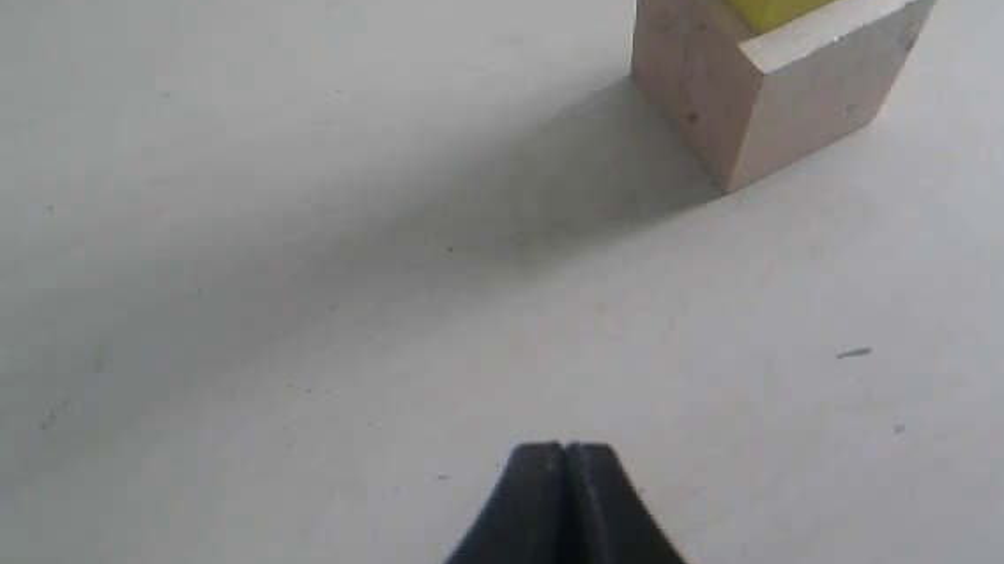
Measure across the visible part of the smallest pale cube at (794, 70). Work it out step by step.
True span ≈ 10.8 cm
Opposite edges: (634, 58), (895, 78)
Span in pixels = √((895 − 634)² + (78 − 58)²) = 262 px
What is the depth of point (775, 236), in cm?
36.0
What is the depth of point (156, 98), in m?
0.40
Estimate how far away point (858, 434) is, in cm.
32.2
